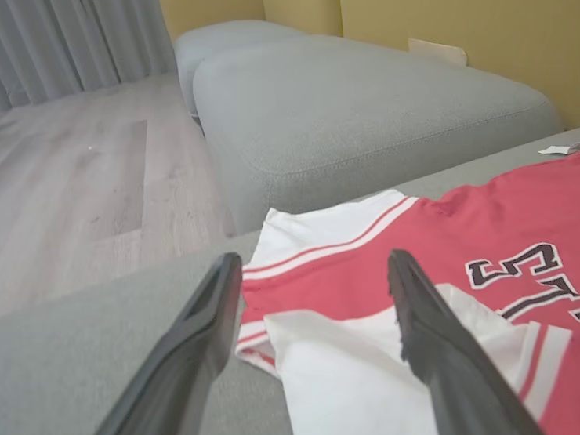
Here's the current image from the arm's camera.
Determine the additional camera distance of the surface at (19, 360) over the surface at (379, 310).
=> around 3.4 centimeters
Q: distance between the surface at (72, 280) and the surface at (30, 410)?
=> around 85.2 centimeters
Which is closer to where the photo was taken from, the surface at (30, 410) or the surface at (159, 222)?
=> the surface at (30, 410)
